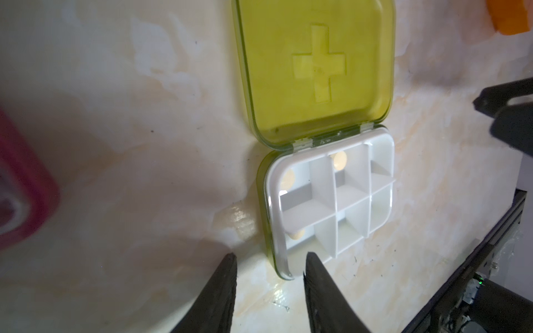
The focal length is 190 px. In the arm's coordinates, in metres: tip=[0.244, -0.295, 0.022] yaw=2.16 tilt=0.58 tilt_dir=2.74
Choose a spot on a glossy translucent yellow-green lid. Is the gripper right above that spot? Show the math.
Glossy translucent yellow-green lid: at (317, 47)
Spot straight below the gripper: (258, 254)
Offset right in the picture ≈ 0.033 m
Offset up in the picture ≈ 0.105 m
Picture right, in the arm's axes = (cos(yaw), sin(yaw)) = (cos(2.16), sin(2.16)) = (-0.556, 0.831)
Picture up, in the arm's axes = (-sin(yaw), cos(yaw)) = (-0.831, -0.556)
Move = offset right · picture right + offset up · picture up = 0.033 · (-0.556, 0.831) + 0.105 · (-0.831, -0.556) = (-0.106, -0.031) m
Target = tip + move = (0.244, -0.295) + (-0.106, -0.031) = (0.138, -0.326) m
Length of the move = √((-0.106)² + (-0.031)²) = 0.110 m
Lined up (within 0.02 m)? 0.110 ≥ 0.02, so no
